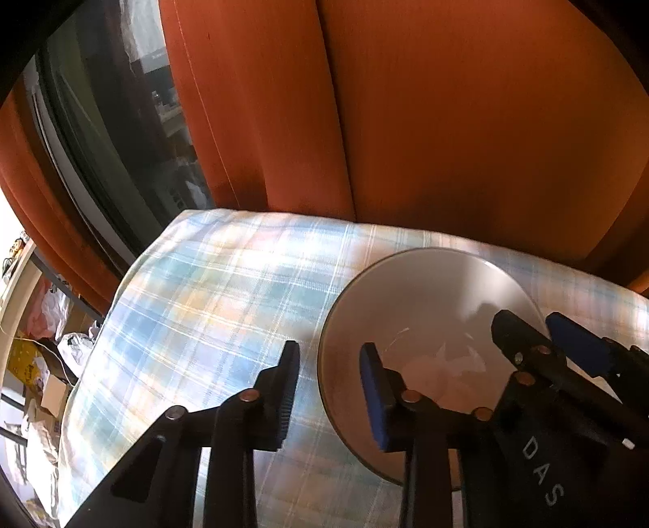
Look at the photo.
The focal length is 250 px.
Question: At which pixel can you see the blue plaid cloth, and how far away, in cm?
Answer: 211,292, 22 cm

Question: Find a small white bowl. Give the pixel, then the depth in cm.
Answer: 426,308, 15 cm

Question: distance from camera to the spot at pixel 362,237 in cm? Round it.
Answer: 23

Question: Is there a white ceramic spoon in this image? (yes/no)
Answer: no

Question: Say the depth of the spot at pixel 268,84. Give it in cm. Round it.
Answer: 14

